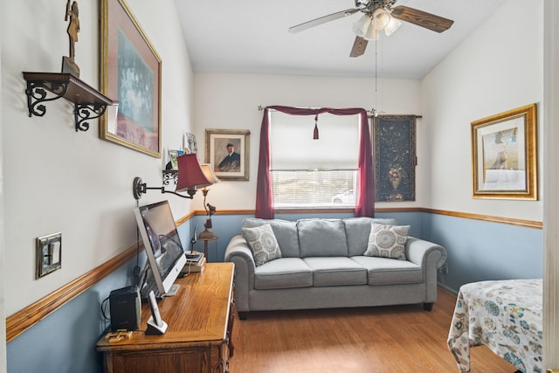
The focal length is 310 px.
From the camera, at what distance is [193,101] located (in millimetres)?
3879

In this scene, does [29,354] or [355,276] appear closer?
[29,354]

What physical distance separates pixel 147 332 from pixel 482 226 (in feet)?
10.8

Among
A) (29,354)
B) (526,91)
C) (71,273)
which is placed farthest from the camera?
(526,91)

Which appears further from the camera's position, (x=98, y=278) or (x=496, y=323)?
(x=496, y=323)

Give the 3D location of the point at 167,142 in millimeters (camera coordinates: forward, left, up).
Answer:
(2465, 887, 345)

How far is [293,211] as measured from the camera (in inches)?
159

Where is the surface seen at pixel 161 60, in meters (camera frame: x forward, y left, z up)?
(2.23, 0.85, 0.90)

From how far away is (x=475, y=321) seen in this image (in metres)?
1.96

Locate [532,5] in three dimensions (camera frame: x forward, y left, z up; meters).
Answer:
(2.59, -2.10, 1.50)

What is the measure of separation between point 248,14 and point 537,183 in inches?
115

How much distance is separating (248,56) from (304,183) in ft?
5.57

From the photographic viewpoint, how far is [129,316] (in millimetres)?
1214

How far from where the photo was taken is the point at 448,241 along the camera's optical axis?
3764mm

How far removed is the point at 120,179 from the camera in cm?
149

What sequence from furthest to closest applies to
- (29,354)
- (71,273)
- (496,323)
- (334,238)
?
1. (334,238)
2. (496,323)
3. (71,273)
4. (29,354)

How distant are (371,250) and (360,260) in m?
0.25

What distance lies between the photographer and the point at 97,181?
1.24 meters

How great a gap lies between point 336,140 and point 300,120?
54cm

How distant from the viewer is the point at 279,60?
3727 millimetres

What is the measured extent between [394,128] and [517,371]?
2.91 m

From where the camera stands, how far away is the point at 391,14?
7.19 feet

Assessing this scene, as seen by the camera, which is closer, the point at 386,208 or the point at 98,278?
the point at 98,278
